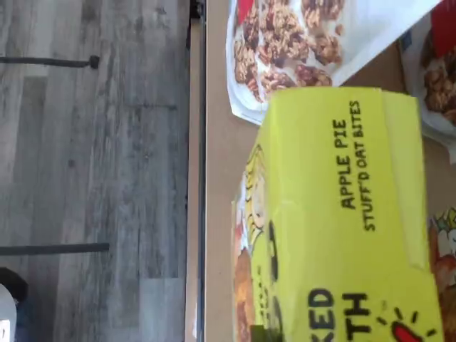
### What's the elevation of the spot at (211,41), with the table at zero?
It's 0.0 cm up.

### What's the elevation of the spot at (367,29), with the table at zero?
Its height is 12.9 cm.

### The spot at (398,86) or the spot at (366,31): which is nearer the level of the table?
The spot at (398,86) is lower.

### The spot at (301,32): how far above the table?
It's 10.0 cm up.

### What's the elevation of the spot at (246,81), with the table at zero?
Its height is 3.8 cm.

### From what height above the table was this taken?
The camera is at 27.0 cm.

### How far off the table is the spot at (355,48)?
It's 11.7 cm up.

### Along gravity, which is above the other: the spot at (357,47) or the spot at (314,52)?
The spot at (357,47) is higher.

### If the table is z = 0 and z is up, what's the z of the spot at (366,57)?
It's 11.8 cm up.

